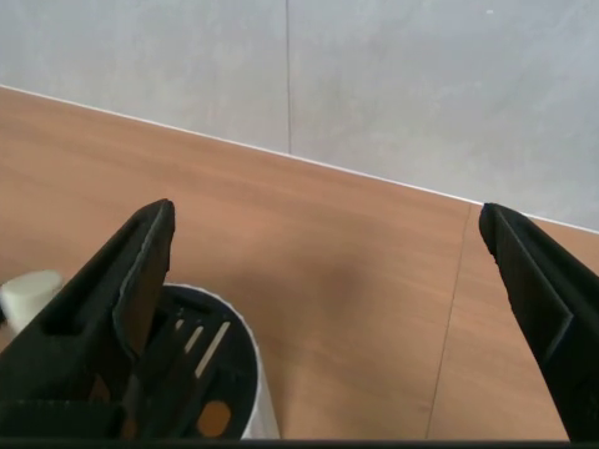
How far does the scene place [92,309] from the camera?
86 millimetres

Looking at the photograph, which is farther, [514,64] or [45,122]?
[45,122]

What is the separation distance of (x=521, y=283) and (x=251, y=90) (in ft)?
1.93

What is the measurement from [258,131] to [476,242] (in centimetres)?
38.4

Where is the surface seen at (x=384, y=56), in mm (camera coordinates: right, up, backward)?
(109, 215, -517)

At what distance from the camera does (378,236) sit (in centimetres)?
59.4

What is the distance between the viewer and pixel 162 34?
2.067 ft

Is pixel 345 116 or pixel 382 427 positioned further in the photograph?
pixel 345 116

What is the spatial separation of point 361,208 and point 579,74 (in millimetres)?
318

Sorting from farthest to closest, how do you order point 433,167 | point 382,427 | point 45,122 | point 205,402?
1. point 45,122
2. point 433,167
3. point 382,427
4. point 205,402

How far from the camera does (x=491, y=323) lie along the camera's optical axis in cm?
48.4

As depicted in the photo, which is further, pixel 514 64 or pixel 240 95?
pixel 240 95

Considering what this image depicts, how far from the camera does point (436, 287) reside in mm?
525

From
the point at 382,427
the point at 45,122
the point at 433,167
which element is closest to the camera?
the point at 382,427

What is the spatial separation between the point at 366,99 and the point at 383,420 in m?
0.41

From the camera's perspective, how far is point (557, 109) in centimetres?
47.7

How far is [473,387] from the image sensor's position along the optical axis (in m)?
0.43

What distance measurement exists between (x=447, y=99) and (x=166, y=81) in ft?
1.50

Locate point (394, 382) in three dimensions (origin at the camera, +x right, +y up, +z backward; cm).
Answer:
(10.2, -16.9, -43.5)

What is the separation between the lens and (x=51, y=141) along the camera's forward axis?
2.721ft

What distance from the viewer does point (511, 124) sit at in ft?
1.67

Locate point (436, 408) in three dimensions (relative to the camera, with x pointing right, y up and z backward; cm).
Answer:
(13.9, -18.8, -41.2)

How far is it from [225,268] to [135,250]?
0.46 metres
